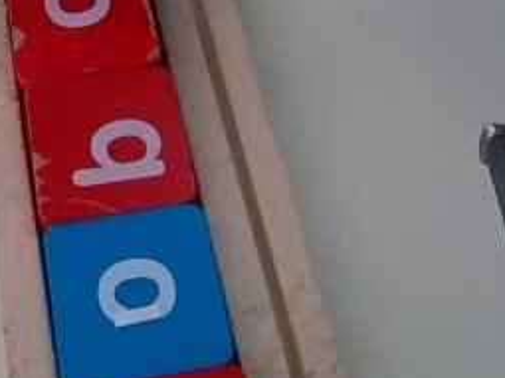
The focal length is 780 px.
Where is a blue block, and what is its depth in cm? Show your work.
Location: (135, 285)
Opposite edges: (51, 312), (219, 280)
Apparent size = √((219 − 51)² + (312 − 280)²) = 171 px
Physical size ≈ 3.1 cm
Depth = focal length × physical size / apparent size = 780 × 3.1 / 171 = 14.1 cm
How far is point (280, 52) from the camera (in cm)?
17.7
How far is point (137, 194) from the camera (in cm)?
15.2
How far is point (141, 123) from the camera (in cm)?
15.9
